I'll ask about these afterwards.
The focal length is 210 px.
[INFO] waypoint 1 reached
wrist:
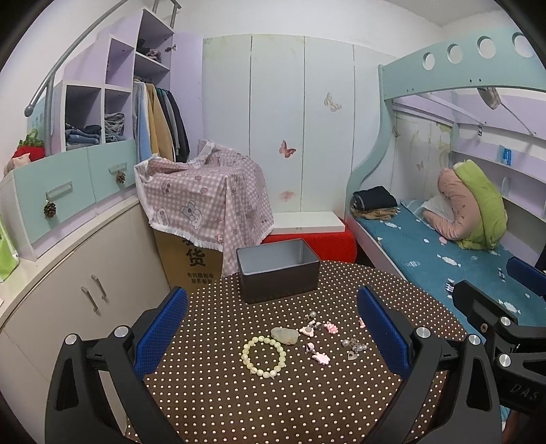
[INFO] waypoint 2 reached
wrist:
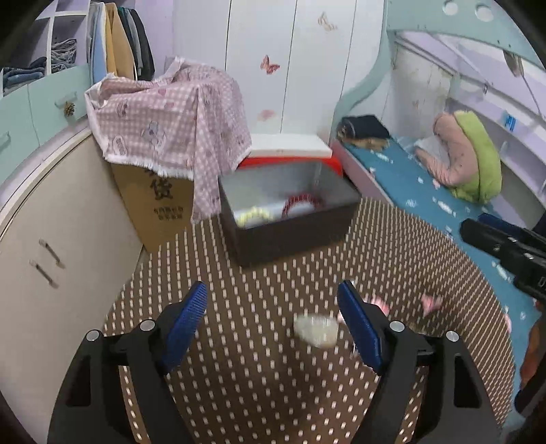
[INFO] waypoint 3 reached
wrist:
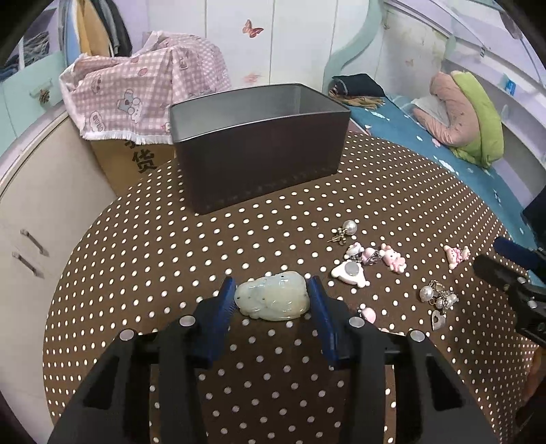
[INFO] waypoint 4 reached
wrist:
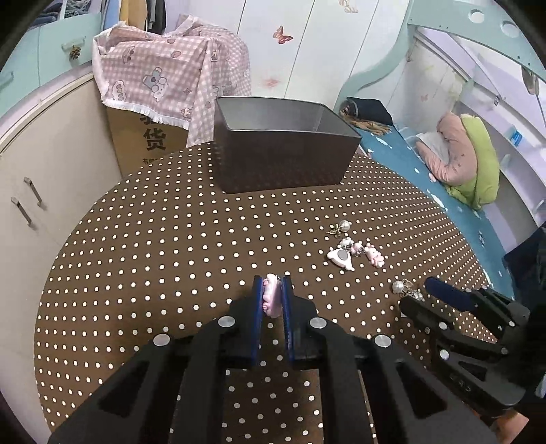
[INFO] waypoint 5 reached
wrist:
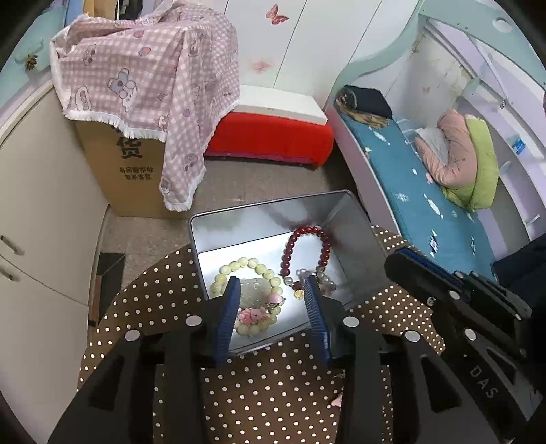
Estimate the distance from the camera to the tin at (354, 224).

7.4 inches

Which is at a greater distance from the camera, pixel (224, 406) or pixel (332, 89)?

pixel (332, 89)

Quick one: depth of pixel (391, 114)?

41.2 inches

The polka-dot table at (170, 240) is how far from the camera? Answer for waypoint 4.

6.2 inches

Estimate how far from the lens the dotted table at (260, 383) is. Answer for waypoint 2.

5.7 inches

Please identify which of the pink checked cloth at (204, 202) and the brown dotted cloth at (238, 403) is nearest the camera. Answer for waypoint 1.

the brown dotted cloth

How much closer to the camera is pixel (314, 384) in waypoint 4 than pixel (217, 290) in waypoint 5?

2.4 inches

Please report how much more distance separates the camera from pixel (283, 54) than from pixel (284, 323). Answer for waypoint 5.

29.4 inches

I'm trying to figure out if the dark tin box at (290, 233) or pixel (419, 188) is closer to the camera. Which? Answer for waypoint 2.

the dark tin box at (290, 233)

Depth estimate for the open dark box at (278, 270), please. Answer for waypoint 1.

13.9 inches

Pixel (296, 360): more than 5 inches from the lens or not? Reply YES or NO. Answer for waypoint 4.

NO

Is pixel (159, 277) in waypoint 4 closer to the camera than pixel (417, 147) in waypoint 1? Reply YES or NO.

YES

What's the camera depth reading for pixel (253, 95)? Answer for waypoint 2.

46.9 inches

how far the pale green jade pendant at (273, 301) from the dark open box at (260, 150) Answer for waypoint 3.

4.0 inches

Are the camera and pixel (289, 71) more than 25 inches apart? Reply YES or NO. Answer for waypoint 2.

YES

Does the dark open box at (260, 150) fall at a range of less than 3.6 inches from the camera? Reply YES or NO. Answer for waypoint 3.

NO

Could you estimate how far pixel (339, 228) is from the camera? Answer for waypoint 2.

9.6 inches

